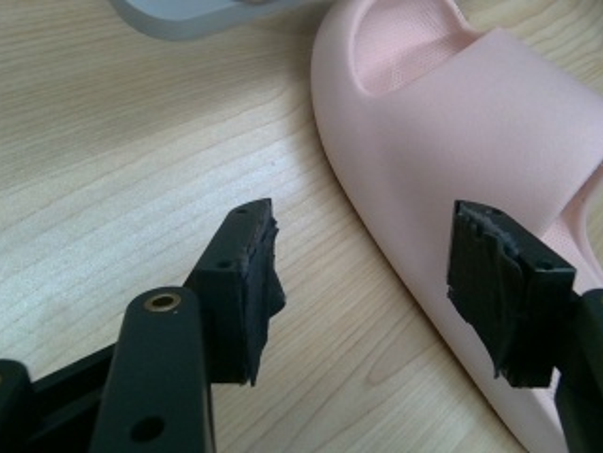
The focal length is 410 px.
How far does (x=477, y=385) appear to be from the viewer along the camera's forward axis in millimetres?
183

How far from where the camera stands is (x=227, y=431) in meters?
0.144

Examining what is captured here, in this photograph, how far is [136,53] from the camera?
17.6 centimetres

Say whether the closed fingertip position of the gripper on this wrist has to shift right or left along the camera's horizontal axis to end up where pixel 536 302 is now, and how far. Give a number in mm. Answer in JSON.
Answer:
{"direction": "right", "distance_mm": 27}

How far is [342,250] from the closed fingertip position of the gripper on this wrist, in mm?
71

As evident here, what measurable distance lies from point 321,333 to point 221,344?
9.3 centimetres

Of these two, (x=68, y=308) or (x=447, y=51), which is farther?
(x=447, y=51)

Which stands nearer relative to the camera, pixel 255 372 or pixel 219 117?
pixel 255 372

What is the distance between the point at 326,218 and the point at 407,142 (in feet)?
0.160

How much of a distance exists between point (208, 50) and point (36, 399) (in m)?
0.165

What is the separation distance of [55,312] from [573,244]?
224 millimetres

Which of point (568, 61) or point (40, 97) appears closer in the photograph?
point (40, 97)

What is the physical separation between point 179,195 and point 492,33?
15.2 cm

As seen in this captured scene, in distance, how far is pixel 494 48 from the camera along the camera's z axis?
0.555ft

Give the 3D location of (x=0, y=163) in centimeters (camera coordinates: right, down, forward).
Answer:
(-10.4, -2.2, 14.6)

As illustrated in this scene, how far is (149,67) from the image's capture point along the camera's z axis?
0.176 meters

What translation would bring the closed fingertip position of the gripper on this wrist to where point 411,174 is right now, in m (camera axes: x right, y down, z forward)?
(0.028, -0.023, 0.049)

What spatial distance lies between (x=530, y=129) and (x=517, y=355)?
0.102 metres

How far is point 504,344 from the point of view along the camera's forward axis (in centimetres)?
7.9

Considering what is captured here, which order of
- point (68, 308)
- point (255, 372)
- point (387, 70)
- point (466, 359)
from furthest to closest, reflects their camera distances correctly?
point (387, 70) → point (466, 359) → point (68, 308) → point (255, 372)

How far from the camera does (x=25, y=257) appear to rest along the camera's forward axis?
0.459 feet

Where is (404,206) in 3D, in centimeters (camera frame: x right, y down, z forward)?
(4.2, -0.8, 16.6)

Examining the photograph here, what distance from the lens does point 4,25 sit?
0.161m

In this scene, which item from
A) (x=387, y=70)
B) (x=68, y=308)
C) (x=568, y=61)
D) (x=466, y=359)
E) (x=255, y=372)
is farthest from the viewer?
(x=568, y=61)

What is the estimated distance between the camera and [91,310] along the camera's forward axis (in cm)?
14.1

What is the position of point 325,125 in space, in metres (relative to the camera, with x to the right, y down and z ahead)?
(0.011, -0.044, 0.179)

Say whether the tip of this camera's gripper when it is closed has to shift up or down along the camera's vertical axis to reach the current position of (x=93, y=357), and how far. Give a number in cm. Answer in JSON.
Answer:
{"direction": "down", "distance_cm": 2.1}
